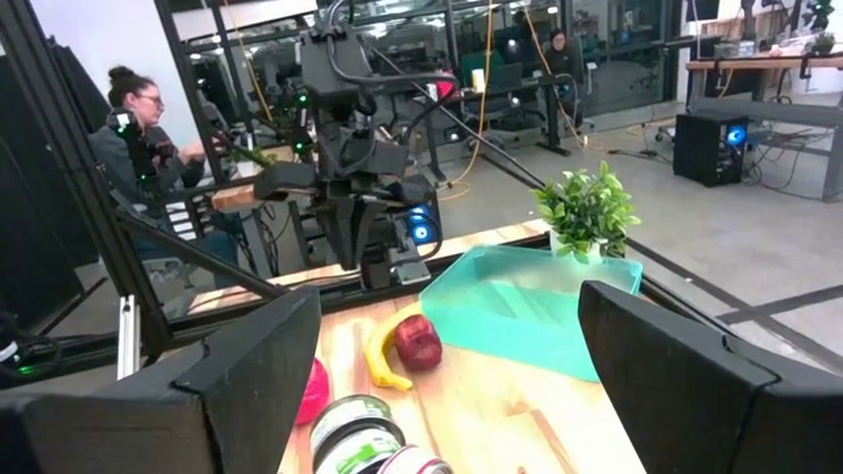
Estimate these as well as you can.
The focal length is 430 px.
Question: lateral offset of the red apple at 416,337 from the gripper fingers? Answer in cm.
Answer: 1.4 centimeters to the left.

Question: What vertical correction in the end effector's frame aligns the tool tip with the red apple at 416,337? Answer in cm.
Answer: 24.6 centimeters down.

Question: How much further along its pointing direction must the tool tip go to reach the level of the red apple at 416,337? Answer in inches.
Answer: 13.7 inches.

